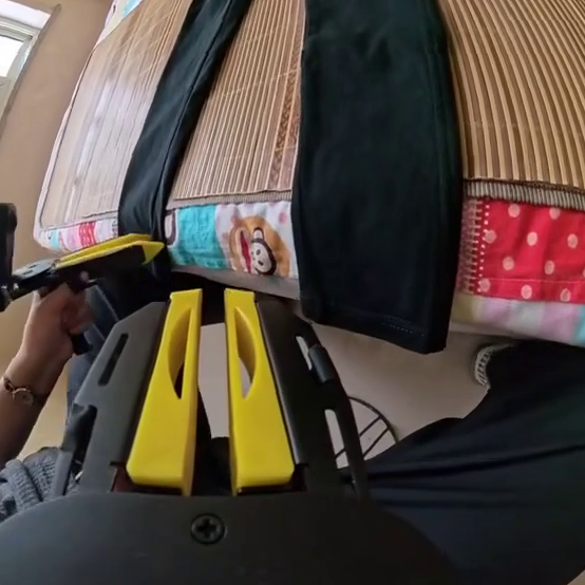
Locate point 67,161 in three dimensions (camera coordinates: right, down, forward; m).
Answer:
(-0.580, -0.371, 0.590)

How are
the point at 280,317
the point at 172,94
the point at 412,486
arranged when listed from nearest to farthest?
the point at 280,317, the point at 412,486, the point at 172,94

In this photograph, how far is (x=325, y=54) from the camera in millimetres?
186

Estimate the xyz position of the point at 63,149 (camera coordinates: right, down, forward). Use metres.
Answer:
(-0.649, -0.448, 0.640)

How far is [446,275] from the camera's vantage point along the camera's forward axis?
155 millimetres

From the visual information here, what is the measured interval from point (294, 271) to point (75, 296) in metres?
0.230

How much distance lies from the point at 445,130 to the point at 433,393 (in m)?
0.577

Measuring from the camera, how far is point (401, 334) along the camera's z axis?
17.4 cm

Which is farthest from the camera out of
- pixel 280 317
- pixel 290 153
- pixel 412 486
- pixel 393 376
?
pixel 393 376

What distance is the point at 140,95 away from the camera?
0.392m

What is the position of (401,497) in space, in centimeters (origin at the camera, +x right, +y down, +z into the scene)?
(7.9, 12.7, 16.2)

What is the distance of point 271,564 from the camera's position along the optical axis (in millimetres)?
38

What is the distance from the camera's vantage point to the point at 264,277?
0.250m

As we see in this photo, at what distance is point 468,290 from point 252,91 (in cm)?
24.5

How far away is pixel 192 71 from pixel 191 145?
114mm

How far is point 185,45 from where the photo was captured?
31.9 cm

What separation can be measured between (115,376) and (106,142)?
0.569 m

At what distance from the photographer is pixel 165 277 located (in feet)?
1.004

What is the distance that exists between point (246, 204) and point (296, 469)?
0.661 feet

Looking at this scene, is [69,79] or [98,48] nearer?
[98,48]

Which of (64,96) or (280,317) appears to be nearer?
(280,317)

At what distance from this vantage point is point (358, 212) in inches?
6.96
